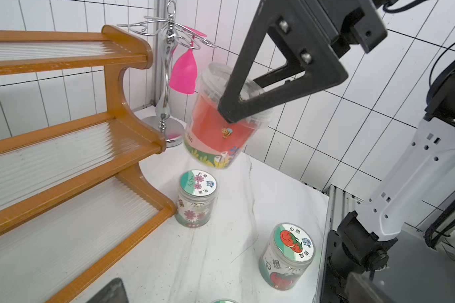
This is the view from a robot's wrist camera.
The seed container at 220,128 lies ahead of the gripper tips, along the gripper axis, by eleven centimetres.
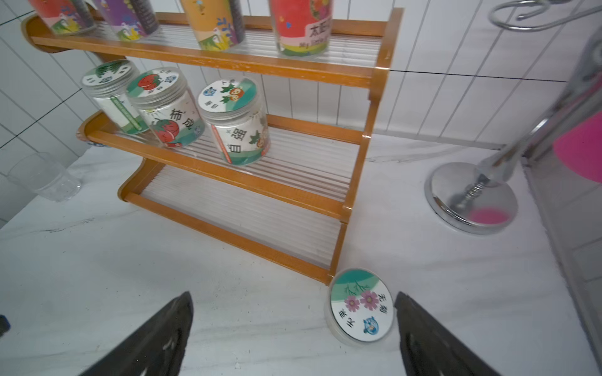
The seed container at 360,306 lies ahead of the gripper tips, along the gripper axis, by eleven centimetres.
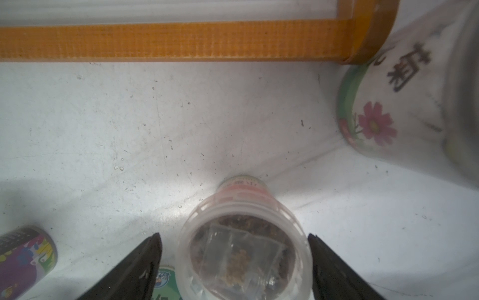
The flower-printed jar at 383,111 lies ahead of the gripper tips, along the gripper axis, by two centimetres.
